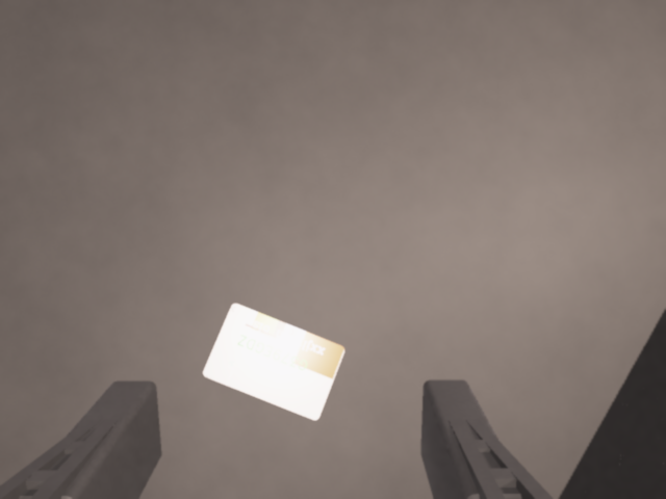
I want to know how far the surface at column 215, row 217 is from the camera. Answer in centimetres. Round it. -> 38 cm
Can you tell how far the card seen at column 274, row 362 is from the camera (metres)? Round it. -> 0.37 m
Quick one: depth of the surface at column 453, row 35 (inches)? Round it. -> 17 in
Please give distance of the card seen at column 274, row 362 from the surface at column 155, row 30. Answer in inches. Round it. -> 10 in
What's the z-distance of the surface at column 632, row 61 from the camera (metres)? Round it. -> 0.43 m
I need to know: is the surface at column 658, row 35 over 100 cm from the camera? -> no
